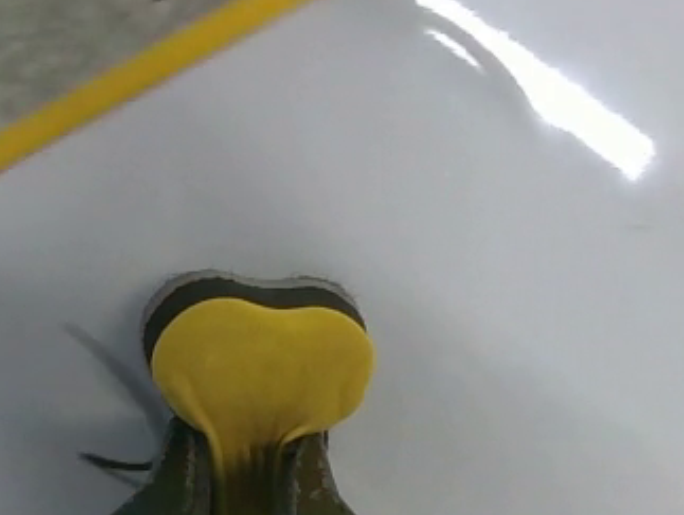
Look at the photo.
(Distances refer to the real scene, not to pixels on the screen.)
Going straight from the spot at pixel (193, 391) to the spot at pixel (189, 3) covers 15.0 cm.
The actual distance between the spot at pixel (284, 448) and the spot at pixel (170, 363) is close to 2.3 cm.
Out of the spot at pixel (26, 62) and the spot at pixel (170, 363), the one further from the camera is the spot at pixel (26, 62).
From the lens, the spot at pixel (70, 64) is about 22.3 cm away.
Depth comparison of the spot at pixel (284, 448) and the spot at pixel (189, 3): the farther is the spot at pixel (189, 3).
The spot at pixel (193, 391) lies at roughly 12.8 cm from the camera.
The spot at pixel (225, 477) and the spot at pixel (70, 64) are 13.7 cm apart.
